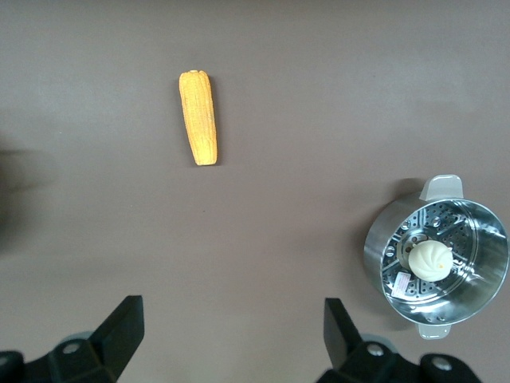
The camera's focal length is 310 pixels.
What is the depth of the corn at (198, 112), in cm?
49.7
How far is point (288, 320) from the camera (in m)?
0.63
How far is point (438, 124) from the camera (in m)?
0.57
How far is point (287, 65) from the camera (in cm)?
53.8
